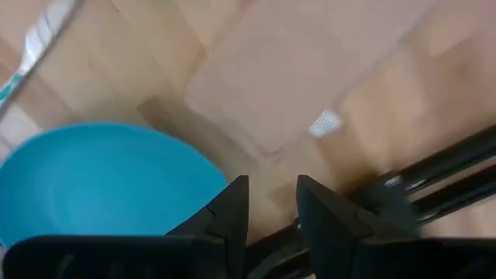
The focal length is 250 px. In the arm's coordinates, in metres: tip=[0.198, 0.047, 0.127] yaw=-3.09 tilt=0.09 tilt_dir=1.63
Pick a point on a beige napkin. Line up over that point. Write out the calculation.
Beige napkin: at (311, 70)
Where the gripper would land: (261, 95)
Gap right in the picture ≈ 0.044 m
Gap up in the picture ≈ 0.024 m
Picture right, in the arm's axes = (cos(yaw), sin(yaw)) = (cos(-3.09), sin(-3.09)) = (-0.999, -0.052)
Picture up, in the arm's axes = (-sin(yaw), cos(yaw)) = (0.052, -0.999)
Move = gap right × picture right + gap up × picture up = 0.044 × (-0.999, -0.052) + 0.024 × (0.052, -0.999) = (-0.043, -0.026) m
Goal = tip + move = (0.198, 0.047) + (-0.043, -0.026) = (0.155, 0.021) m
Length of the move = √((-0.043)² + (-0.026)²) = 0.050 m
Already lined up (within 0.02 m)? 0.050 ≥ 0.02, so no
